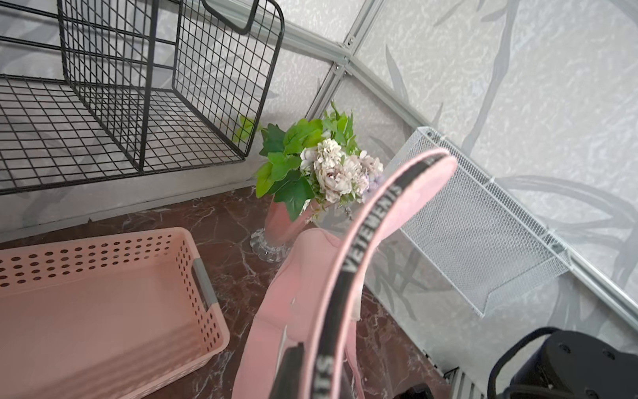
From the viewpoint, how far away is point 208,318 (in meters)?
0.40

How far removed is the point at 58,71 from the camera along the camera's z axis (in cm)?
32.2

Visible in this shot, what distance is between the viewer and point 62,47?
0.28 metres

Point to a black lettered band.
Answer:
[368,228]

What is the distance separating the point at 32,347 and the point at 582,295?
3.005ft

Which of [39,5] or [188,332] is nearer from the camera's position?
[39,5]

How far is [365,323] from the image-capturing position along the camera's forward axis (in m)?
0.64

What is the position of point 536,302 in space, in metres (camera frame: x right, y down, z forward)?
(0.471, 0.210, 0.582)

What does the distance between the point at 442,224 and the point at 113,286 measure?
682mm

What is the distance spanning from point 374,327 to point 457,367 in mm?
270

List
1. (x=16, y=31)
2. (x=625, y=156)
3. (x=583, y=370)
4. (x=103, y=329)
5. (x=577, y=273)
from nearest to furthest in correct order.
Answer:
(x=583, y=370) → (x=16, y=31) → (x=103, y=329) → (x=625, y=156) → (x=577, y=273)

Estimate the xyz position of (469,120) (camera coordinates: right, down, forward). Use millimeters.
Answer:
(329, -160, 598)

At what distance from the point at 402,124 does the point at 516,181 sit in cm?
27.0

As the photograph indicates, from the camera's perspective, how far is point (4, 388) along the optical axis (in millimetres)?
284

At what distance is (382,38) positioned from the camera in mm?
668

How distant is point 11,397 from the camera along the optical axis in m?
0.28

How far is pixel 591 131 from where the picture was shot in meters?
0.50

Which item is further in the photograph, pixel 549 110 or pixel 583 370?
pixel 549 110
